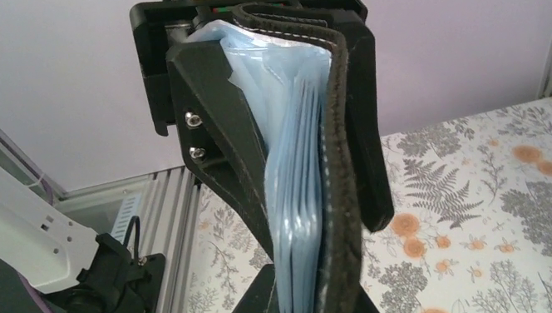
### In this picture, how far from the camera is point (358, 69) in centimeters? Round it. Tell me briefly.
The distance from the camera to point (358, 69) is 13 centimetres.

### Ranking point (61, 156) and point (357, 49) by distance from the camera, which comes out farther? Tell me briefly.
Depth comparison of point (61, 156) and point (357, 49): the farther is point (61, 156).

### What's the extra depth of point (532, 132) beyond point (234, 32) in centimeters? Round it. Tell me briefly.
Point (532, 132) is farther from the camera than point (234, 32) by 44 centimetres.

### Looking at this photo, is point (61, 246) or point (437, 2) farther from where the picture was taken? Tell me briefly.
Looking at point (61, 246) and point (437, 2), the one further back is point (437, 2).

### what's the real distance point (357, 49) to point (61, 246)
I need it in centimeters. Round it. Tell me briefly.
distance from point (357, 49) to point (61, 246) is roughly 38 centimetres

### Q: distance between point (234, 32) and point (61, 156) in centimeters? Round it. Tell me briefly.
The straight-line distance between point (234, 32) and point (61, 156) is 72 centimetres.

